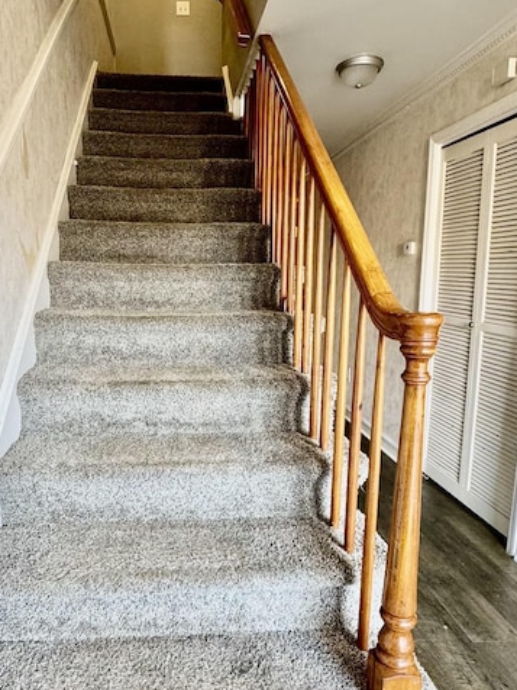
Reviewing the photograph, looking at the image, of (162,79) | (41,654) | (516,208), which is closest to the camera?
(41,654)

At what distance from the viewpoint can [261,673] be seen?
3.64ft

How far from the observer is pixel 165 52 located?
4.61 meters

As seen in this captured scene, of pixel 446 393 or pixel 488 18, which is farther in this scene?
pixel 446 393

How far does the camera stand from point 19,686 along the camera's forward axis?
101cm

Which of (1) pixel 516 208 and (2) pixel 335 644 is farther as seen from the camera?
(1) pixel 516 208

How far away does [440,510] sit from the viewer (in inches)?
105

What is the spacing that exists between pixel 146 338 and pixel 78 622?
97cm

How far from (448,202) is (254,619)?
97.2 inches

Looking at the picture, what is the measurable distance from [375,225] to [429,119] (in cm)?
81

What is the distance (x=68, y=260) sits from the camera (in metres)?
2.10

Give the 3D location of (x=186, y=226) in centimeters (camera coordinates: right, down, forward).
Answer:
(-34, -53, 224)

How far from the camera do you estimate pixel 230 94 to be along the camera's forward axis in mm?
3369

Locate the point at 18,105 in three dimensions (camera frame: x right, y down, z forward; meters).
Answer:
(-0.77, -0.76, 1.50)

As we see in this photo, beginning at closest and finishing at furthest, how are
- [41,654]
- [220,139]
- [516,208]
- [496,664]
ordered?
[41,654], [496,664], [516,208], [220,139]

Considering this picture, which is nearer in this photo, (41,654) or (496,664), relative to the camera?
(41,654)

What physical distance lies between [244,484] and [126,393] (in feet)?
1.62

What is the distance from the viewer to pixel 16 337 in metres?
1.52

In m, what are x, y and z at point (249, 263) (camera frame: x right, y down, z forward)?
(-0.05, -0.36, 2.24)

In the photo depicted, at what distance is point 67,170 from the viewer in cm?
225

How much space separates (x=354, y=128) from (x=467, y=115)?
1.13 metres

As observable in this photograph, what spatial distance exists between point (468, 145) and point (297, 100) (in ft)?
4.15

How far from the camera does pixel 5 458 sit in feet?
4.47
